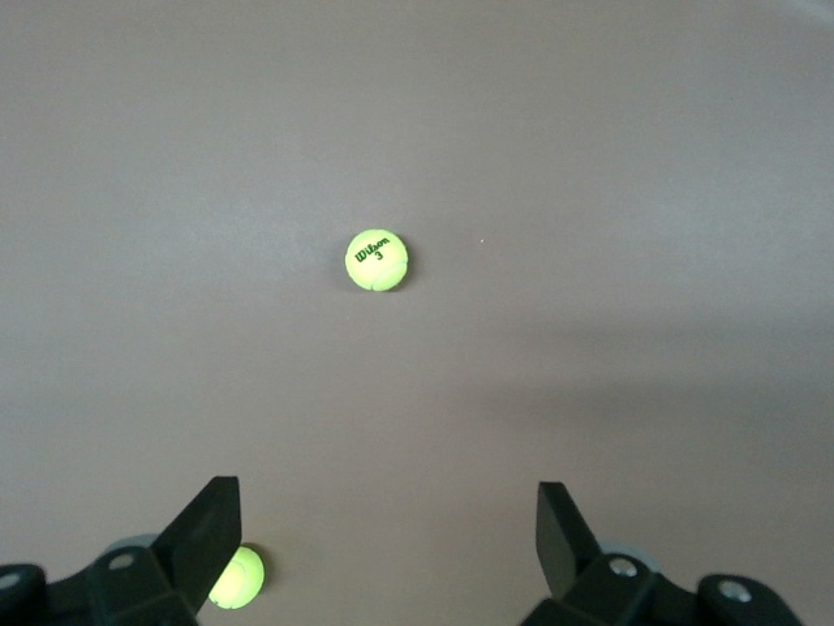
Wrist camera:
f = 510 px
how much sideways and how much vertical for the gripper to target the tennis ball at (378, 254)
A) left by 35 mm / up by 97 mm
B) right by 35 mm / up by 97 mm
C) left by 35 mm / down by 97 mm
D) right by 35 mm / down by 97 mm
A
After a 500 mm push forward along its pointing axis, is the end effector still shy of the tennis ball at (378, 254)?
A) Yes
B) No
B
